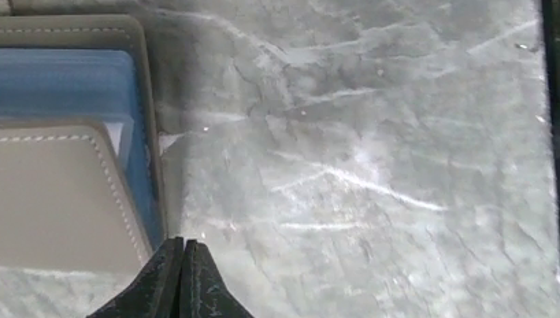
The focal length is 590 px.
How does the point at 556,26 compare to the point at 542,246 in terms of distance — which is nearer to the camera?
the point at 556,26

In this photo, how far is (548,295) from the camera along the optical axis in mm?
191

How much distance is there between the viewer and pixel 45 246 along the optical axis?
14.4 cm

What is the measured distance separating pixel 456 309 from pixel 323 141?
0.235ft

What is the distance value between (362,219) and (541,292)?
0.197 feet

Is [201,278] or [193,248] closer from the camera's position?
[201,278]

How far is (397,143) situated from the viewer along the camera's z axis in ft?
0.576

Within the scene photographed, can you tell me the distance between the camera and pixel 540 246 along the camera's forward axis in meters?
0.185

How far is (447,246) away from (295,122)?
0.061 meters

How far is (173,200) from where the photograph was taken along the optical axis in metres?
0.189

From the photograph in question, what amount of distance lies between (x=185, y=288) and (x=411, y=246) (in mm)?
101

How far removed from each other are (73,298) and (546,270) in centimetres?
15.9

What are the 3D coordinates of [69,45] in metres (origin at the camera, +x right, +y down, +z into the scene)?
(-0.061, -0.033, 0.167)

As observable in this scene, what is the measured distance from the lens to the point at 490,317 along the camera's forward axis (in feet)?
0.643

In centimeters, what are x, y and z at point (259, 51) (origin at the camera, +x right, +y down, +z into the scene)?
(-0.6, -3.0, 16.8)

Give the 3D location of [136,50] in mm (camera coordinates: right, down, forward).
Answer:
(-42, -31, 168)

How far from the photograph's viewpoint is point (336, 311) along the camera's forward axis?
0.657 ft

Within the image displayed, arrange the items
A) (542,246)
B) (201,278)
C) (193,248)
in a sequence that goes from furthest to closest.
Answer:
(542,246) → (193,248) → (201,278)

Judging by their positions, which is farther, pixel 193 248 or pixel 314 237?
pixel 314 237

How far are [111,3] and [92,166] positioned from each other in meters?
0.062

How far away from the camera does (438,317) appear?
0.649 feet

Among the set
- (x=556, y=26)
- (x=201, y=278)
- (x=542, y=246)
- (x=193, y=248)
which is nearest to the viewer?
(x=201, y=278)

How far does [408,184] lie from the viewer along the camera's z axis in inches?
7.09
